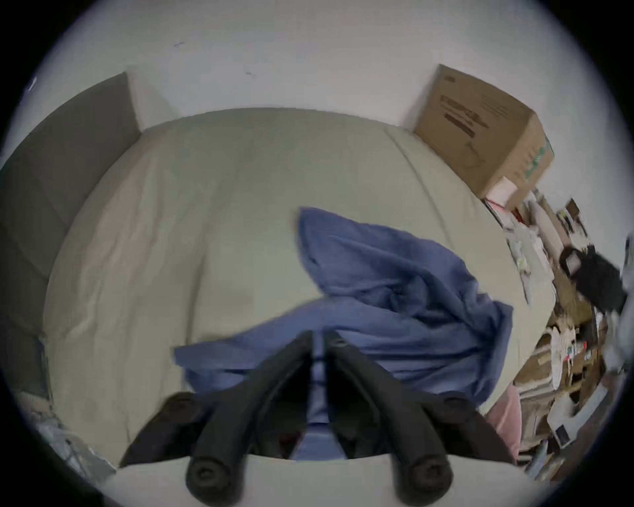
[INFO] camera range to pixel column 242, row 117: 57.0cm
[INFO] camera range to pixel column 304, row 201: 33.9cm
[INFO] camera range to pixel column 171, row 287: 20.9cm
